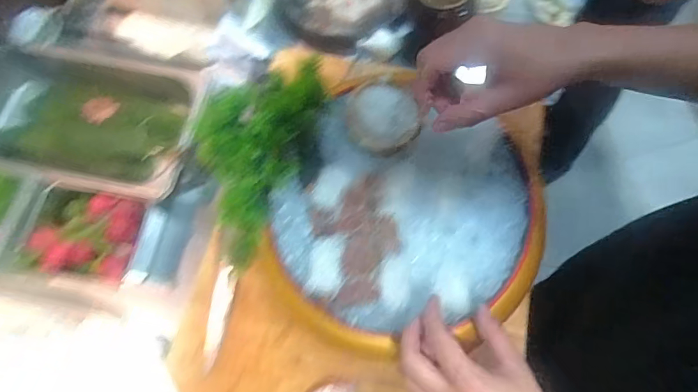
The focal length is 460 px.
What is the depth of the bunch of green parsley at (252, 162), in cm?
47.2
